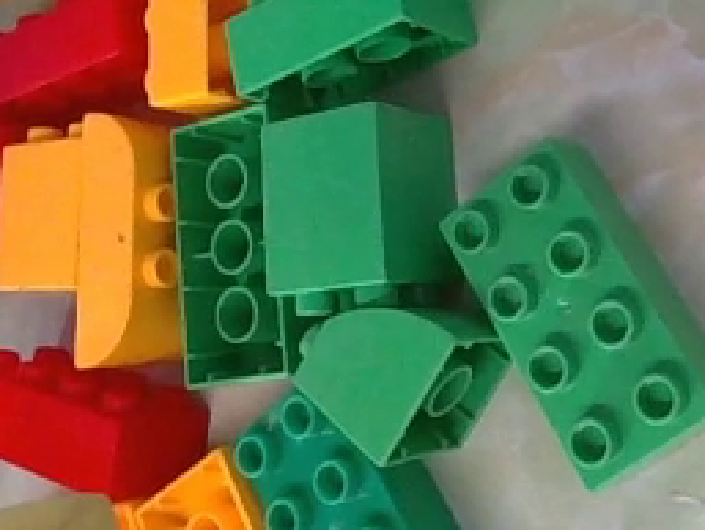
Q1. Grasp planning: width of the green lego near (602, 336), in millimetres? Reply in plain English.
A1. It measures about 35 mm.

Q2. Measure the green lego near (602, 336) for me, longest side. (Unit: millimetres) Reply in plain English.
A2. It's about 62 mm long.

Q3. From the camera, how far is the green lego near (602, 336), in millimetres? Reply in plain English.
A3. It's 205 mm away.

